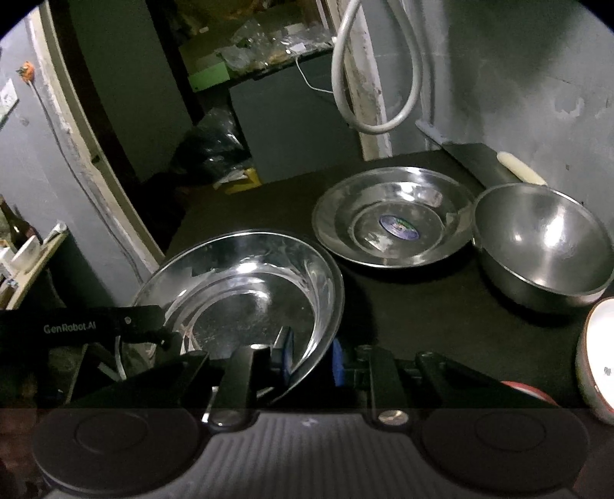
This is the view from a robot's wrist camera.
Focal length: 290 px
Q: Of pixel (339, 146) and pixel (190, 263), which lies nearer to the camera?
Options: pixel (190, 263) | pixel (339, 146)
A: pixel (190, 263)
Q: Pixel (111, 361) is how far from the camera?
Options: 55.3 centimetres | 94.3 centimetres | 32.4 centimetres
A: 94.3 centimetres
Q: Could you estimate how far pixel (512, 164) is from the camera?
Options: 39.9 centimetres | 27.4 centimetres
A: 27.4 centimetres
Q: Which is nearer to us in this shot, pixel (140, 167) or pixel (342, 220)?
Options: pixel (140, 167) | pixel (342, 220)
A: pixel (342, 220)
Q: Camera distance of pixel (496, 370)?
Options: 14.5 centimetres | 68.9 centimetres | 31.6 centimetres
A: 14.5 centimetres
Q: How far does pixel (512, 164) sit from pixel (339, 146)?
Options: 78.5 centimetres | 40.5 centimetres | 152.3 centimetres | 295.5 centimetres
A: 78.5 centimetres
